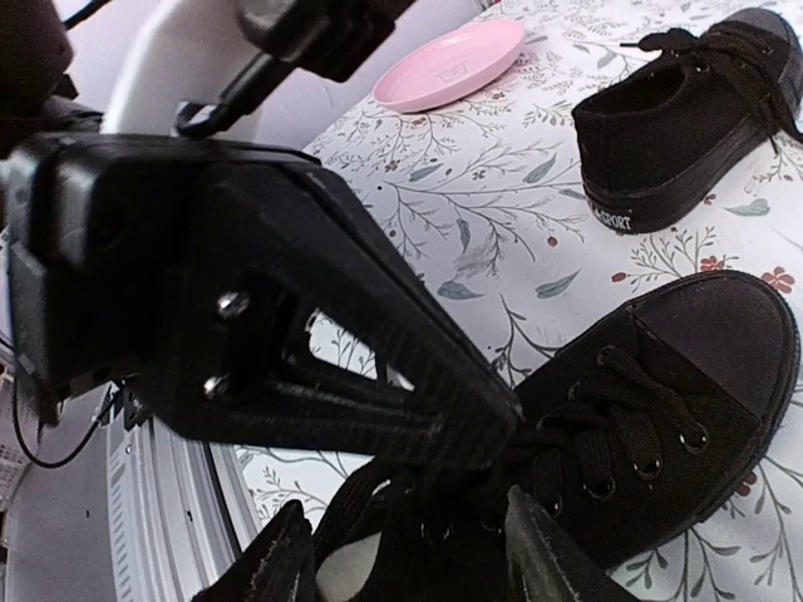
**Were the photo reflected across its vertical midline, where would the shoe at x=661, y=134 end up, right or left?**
left

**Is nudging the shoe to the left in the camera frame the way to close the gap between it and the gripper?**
yes

